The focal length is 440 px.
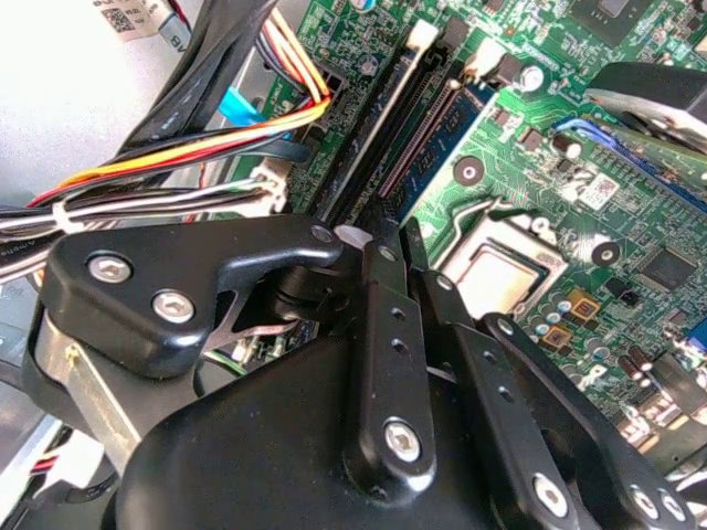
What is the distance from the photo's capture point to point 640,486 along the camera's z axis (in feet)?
0.28

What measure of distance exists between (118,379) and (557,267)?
6.82 inches

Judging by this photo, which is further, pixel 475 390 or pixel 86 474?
pixel 86 474

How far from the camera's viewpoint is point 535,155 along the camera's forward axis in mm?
169

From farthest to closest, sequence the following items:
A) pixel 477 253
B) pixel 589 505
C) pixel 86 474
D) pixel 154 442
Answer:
pixel 477 253
pixel 86 474
pixel 589 505
pixel 154 442

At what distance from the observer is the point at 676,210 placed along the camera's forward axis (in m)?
0.18

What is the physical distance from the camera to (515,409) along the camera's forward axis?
85 mm

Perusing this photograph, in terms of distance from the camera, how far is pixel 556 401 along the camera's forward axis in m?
0.10

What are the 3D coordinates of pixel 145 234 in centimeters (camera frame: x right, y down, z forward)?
(-4.1, -0.5, 8.6)

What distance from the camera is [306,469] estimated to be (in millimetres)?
63

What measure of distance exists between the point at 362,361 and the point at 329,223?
0.10 metres

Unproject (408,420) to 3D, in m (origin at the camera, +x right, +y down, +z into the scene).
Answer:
(0.009, 0.026, 0.072)

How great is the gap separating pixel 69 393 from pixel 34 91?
0.15 m

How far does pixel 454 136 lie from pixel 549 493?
109mm

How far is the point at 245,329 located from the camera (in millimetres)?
114

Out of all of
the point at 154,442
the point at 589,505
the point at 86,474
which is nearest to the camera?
the point at 154,442

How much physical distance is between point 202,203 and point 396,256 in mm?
60

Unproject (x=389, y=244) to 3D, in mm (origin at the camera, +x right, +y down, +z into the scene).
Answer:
(11, -5, 136)

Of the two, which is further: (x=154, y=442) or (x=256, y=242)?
(x=256, y=242)

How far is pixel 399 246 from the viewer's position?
0.14m

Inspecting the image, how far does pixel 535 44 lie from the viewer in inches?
5.90

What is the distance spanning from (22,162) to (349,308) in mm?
167
